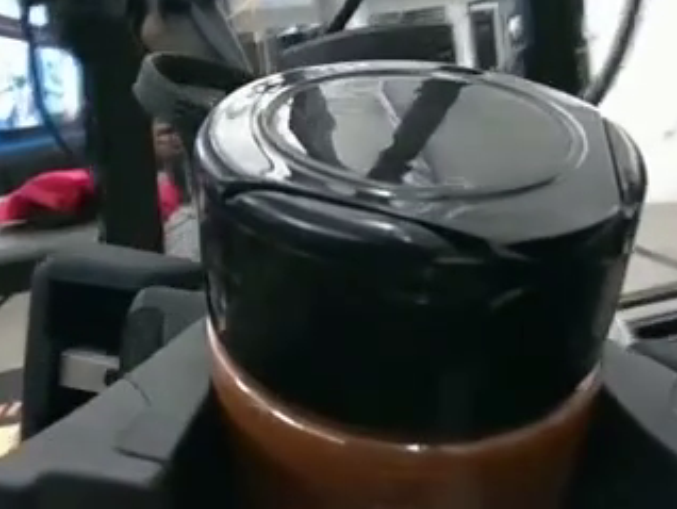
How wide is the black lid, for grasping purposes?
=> Approx. 4.3cm.
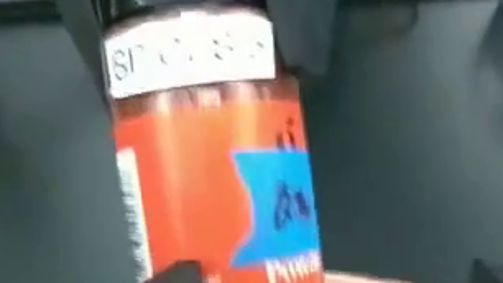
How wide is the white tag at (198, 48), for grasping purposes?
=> Approx. 1.4cm.
